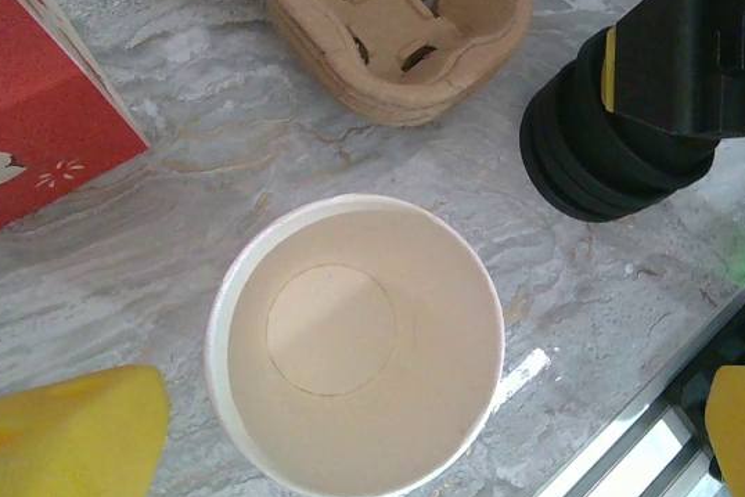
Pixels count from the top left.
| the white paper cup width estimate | 8.6 cm. |
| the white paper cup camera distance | 26.2 cm. |
